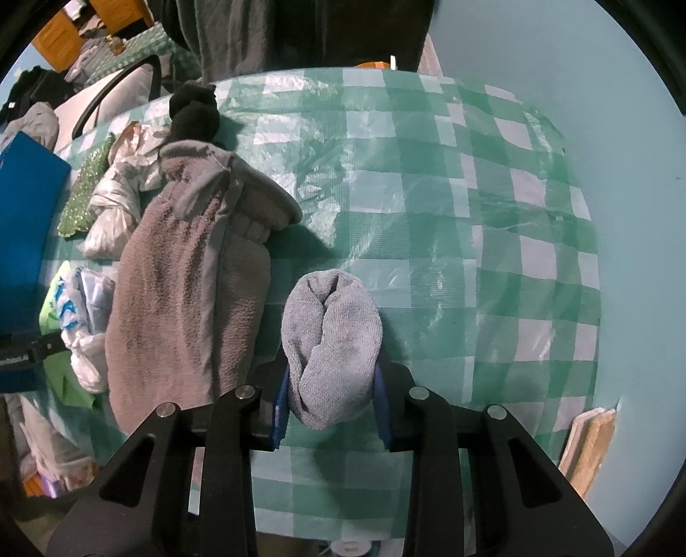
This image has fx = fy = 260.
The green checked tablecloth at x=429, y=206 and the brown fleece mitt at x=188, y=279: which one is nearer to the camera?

The brown fleece mitt.

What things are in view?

Gripper, grey rolled cloth, brown fuzzy cloth, checked tablecloth, crumpled wrappers, blue box-like object

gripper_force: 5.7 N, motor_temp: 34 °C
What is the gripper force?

The gripper force is 5.7 N.

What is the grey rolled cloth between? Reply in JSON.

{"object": "grey rolled cloth", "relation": "between", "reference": "gripper jaws"}

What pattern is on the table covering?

It has a green and white checked pattern.

